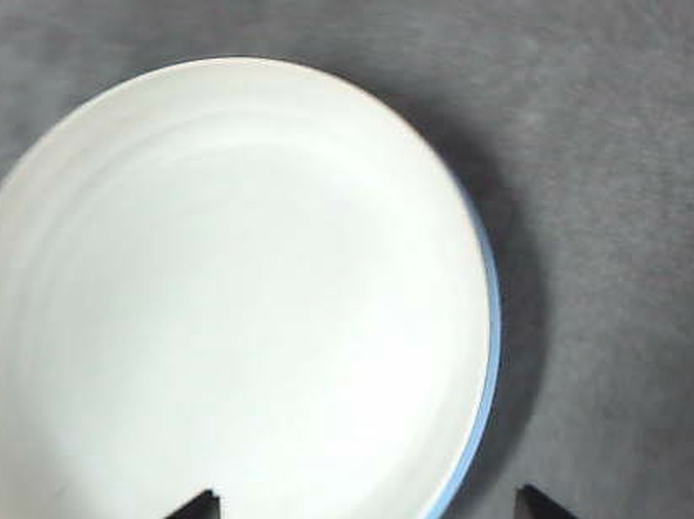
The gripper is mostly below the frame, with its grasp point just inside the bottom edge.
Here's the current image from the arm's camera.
Input: How far off are the gripper fingertips from the white plate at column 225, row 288? [cm]
Output: around 17.8 centimeters
